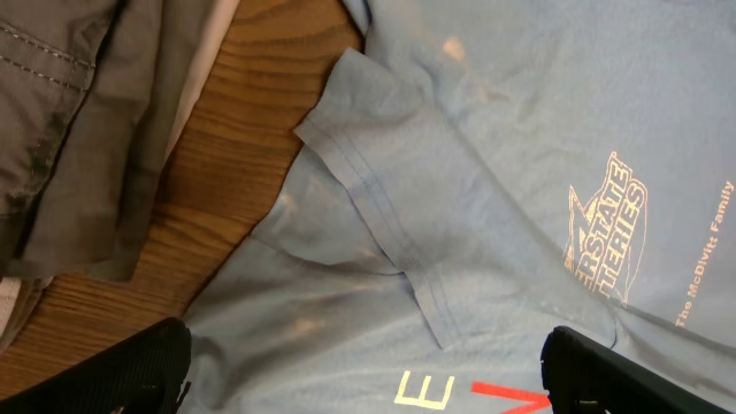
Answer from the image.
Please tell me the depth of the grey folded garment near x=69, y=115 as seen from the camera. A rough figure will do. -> 126 millimeters
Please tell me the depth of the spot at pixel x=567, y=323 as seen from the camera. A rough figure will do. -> 228 millimeters
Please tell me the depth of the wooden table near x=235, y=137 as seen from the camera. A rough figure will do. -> 192 millimeters
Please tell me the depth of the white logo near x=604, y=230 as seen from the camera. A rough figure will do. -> 229 millimeters
